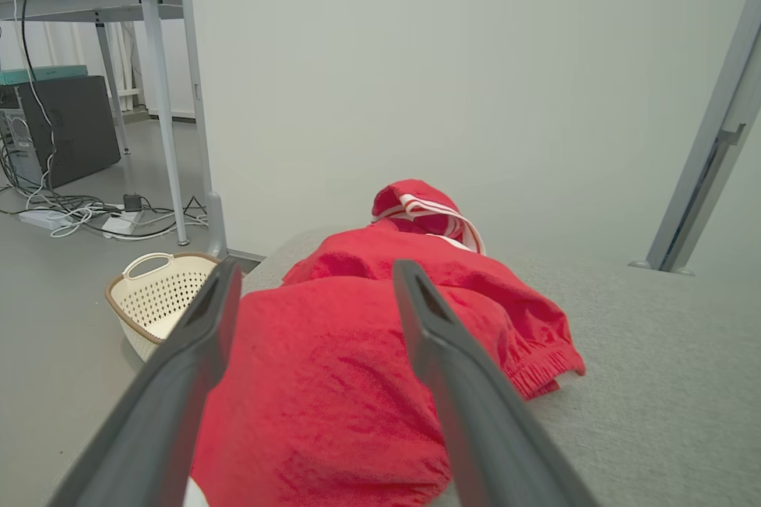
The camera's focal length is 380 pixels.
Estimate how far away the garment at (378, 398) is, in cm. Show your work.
True span ≈ 12.6 cm
Opposite edges: (282, 283), (448, 482)
Apparent span = √((448 - 282)² + (482 - 283)²) = 259 px
Depth = focal length · true span / apparent span = 380 · 12.6 / 259 = 18.5 cm
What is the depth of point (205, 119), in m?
0.92
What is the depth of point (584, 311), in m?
0.34
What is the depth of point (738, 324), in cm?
32.3
